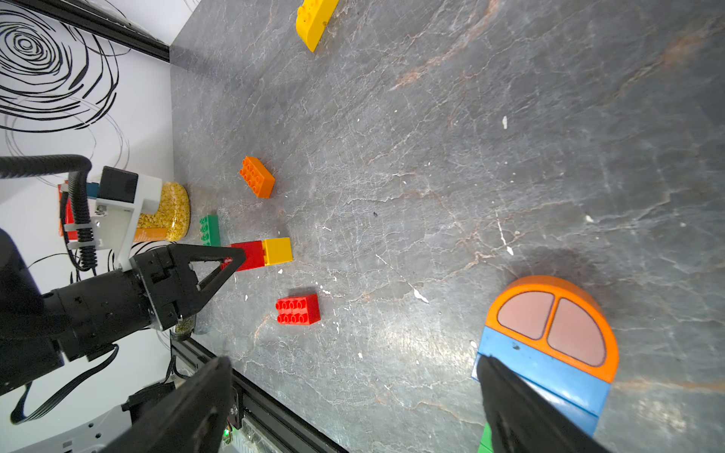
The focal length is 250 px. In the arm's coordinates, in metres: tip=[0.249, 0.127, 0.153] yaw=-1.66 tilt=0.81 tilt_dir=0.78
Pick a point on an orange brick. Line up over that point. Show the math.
Orange brick: at (258, 176)
Where the gripper would land: (467, 296)
Error right in the picture ≈ -0.280 m
Error up in the picture ≈ 0.123 m
Picture right, in the arm's axes = (cos(yaw), sin(yaw)) = (cos(-1.66), sin(-1.66)) = (-0.089, -0.996)
Picture up, in the arm's axes = (-sin(yaw), cos(yaw)) = (0.996, -0.089)
Move = error right · picture right + error up · picture up = -0.280 · (-0.089, -0.996) + 0.123 · (0.996, -0.089) = (0.147, 0.268) m
Goal = tip + move = (0.249, 0.127) + (0.147, 0.268) = (0.396, 0.395) m
Length of the move = √(0.147² + 0.268²) = 0.306 m
Already lined up (within 0.02 m)? 0.306 ≥ 0.02, so no
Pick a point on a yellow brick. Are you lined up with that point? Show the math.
Yellow brick: at (278, 247)
Where the gripper would land: (467, 296)
Error right in the picture ≈ -0.235 m
Error up in the picture ≈ 0.028 m
Picture right, in the arm's axes = (cos(yaw), sin(yaw)) = (cos(-1.66), sin(-1.66)) = (-0.089, -0.996)
Picture up, in the arm's axes = (-sin(yaw), cos(yaw)) = (0.996, -0.089)
Move = error right · picture right + error up · picture up = -0.235 · (-0.089, -0.996) + 0.028 · (0.996, -0.089) = (0.049, 0.232) m
Goal = tip + move = (0.249, 0.127) + (0.049, 0.232) = (0.298, 0.359) m
Length of the move = √(0.049² + 0.232²) = 0.237 m
Lined up (within 0.02 m)? 0.237 ≥ 0.02, so no
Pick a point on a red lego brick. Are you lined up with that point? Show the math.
Red lego brick: at (298, 310)
Where the gripper would land: (467, 296)
Error right in the picture ≈ -0.199 m
Error up in the picture ≈ -0.045 m
Picture right, in the arm's axes = (cos(yaw), sin(yaw)) = (cos(-1.66), sin(-1.66)) = (-0.089, -0.996)
Picture up, in the arm's axes = (-sin(yaw), cos(yaw)) = (0.996, -0.089)
Move = error right · picture right + error up · picture up = -0.199 · (-0.089, -0.996) + (-0.045) · (0.996, -0.089) = (-0.027, 0.202) m
Goal = tip + move = (0.249, 0.127) + (-0.027, 0.202) = (0.222, 0.329) m
Length of the move = √((-0.027)² + 0.202²) = 0.204 m
Lined up (within 0.02 m)? 0.204 ≥ 0.02, so no
